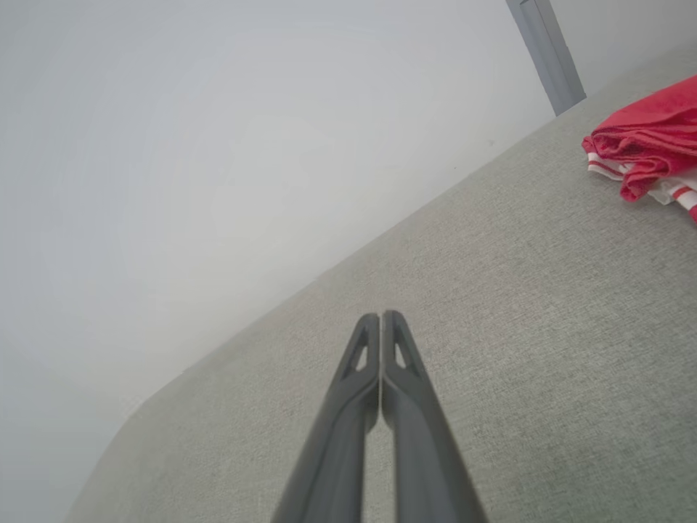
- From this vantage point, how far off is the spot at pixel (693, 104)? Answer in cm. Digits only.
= 17
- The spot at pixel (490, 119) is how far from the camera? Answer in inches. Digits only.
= 22
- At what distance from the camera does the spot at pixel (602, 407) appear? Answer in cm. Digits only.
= 16
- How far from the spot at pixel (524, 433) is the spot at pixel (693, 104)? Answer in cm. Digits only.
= 20
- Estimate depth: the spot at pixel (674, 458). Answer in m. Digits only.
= 0.13
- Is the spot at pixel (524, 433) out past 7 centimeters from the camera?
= yep
